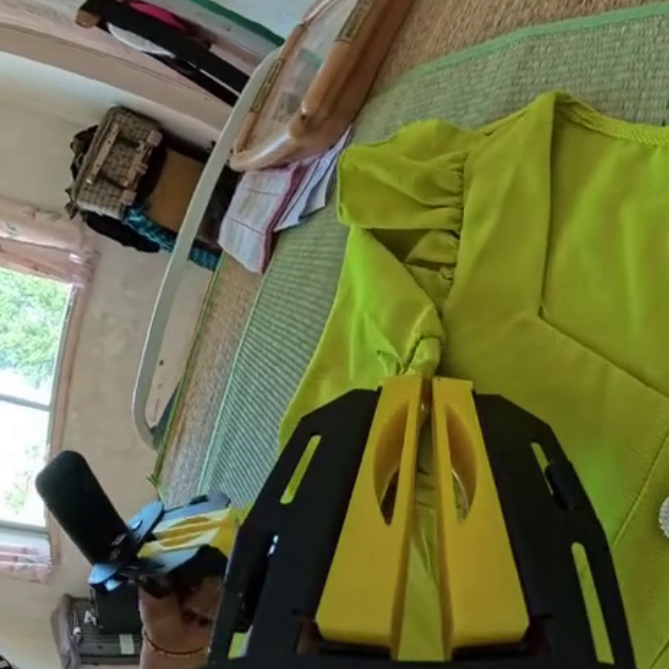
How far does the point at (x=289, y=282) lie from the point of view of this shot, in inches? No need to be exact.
Estimated at 19 inches.
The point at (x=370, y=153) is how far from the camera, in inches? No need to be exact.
11 inches, roughly.
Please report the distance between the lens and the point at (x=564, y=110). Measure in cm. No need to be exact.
Estimated at 19 centimeters.
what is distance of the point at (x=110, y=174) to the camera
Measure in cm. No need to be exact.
Somewhere near 175 centimeters.
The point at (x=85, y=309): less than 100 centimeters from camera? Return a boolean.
false
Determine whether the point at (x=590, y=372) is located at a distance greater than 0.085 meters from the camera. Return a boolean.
true
